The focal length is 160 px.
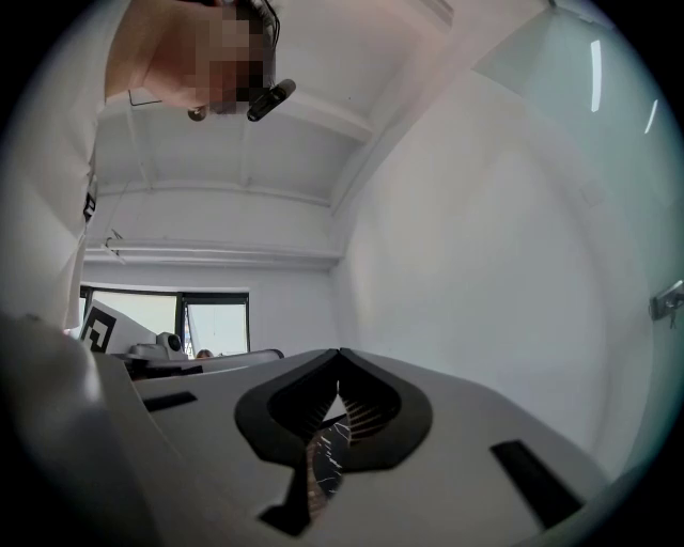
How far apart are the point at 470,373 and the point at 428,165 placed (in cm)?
124.8

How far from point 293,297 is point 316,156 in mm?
1874

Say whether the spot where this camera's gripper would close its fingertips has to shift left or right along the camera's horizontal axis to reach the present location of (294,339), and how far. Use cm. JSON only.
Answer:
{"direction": "left", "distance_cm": 55.6}

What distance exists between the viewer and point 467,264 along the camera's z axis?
0.704 m

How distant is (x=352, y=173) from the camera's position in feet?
6.294

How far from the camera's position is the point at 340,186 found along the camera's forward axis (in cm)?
221.7

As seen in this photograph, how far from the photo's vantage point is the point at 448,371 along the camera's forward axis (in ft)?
2.440

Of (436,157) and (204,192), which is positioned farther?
(204,192)

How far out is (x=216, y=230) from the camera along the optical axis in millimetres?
1638

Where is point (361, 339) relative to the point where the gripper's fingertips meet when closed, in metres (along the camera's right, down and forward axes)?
(0.193, 0.618, 1.428)

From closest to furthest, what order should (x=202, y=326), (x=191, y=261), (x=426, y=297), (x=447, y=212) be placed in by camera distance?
(x=447, y=212), (x=426, y=297), (x=191, y=261), (x=202, y=326)

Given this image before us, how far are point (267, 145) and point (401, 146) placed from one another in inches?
62.85

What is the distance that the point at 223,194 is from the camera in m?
1.804

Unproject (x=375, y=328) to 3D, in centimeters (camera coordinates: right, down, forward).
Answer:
(28.5, 49.5, 135.4)

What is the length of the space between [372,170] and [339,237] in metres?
0.881

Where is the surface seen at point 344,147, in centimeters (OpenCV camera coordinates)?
(2.2, -163.3, 182.7)

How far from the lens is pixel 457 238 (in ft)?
2.448

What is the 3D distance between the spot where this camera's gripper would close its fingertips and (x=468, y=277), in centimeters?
87.5

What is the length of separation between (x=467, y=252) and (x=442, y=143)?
27.25 inches

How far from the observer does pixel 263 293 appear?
5.827 ft

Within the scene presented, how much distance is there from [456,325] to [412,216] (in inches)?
29.01

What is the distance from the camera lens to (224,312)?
68.82 inches

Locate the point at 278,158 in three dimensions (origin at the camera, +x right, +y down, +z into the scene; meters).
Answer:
(-0.848, -1.488, 1.789)

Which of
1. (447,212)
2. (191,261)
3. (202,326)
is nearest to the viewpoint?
(447,212)

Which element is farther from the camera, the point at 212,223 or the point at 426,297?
the point at 212,223

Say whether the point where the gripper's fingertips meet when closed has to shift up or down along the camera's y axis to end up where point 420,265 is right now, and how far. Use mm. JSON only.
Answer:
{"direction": "up", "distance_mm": 93}
